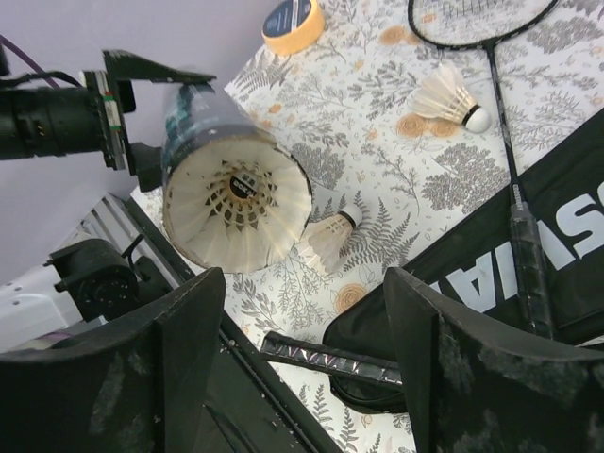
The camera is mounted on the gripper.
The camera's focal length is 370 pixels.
- Do you know how wide the white feather shuttlecock at pixel (x=238, y=200) is?
- 2.5 inches, roughly.
- How far away from the viewer does the white feather shuttlecock at pixel (x=238, y=200) sit?
- The white feather shuttlecock at pixel (x=238, y=200) sits about 6.9 inches away.
- Estimate depth: the bag at pixel (x=468, y=264).
- Its depth is about 14.3 inches.
